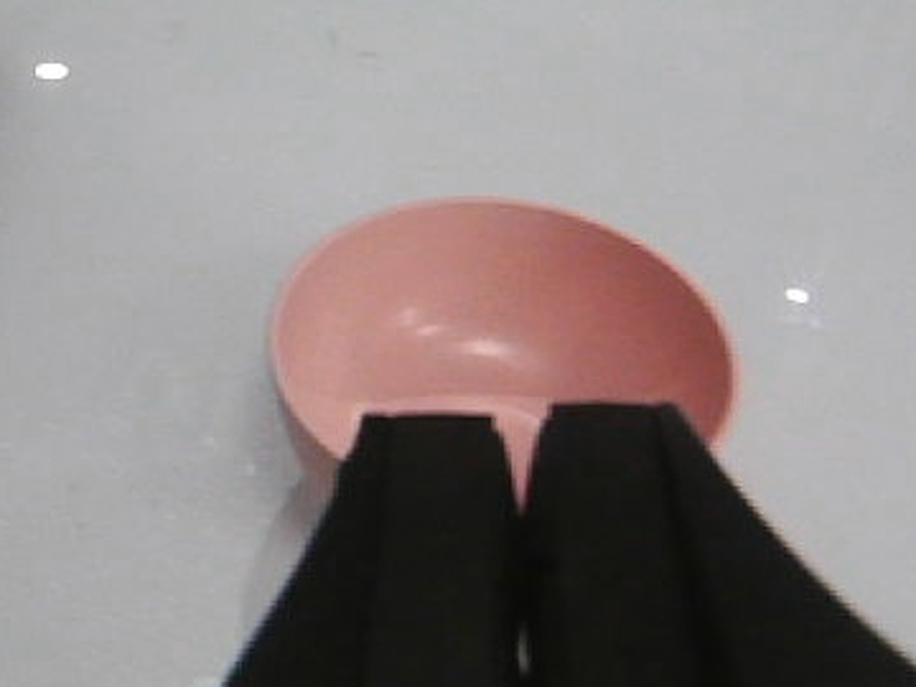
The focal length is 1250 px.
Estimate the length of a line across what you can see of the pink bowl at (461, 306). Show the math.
Physical size ≈ 13.2 cm
Edge pixels: (271, 331), (730, 354)
Size in pixels = √((730 - 271)² + (354 - 331)²) = 460 px
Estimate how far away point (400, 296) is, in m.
0.399
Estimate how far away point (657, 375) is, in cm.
37.9
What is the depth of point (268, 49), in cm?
58.5
